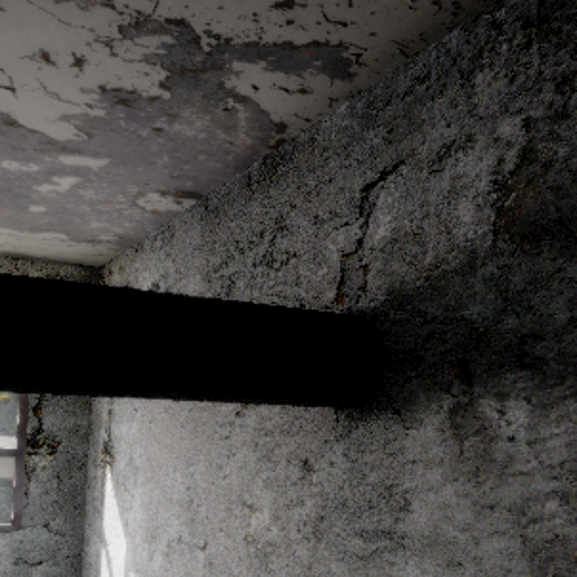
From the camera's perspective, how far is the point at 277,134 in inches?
193

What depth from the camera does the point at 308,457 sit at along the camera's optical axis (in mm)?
4195

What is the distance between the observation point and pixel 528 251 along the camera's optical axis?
3.04 m

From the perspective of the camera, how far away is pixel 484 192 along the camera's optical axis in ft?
10.8

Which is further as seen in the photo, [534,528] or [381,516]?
[381,516]

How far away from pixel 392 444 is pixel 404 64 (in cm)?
222

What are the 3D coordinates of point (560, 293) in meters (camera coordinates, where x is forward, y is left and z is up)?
(2.86, -1.12, -0.05)

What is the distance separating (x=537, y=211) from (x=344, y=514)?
2.03 metres

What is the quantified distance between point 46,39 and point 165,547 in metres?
4.93

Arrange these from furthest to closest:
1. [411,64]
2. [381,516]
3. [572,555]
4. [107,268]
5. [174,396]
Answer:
1. [107,268]
2. [411,64]
3. [381,516]
4. [174,396]
5. [572,555]

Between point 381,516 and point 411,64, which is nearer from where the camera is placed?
point 381,516

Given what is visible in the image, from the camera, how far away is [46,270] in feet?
30.7

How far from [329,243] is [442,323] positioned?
120cm

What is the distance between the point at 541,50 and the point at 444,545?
236 cm

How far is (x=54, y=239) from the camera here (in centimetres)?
809

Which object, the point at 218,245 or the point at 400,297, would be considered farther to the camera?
the point at 218,245

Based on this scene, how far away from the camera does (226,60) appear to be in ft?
12.7

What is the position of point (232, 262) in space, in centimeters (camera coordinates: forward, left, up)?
(560, 54, 21)

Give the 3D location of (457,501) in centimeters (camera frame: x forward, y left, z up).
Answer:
(310, -81, -107)

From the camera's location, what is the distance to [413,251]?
3655mm

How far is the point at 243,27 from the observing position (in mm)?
3555

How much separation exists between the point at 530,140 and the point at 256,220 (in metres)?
2.55

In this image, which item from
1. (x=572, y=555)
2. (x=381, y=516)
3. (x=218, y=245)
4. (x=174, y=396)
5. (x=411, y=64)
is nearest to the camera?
(x=572, y=555)
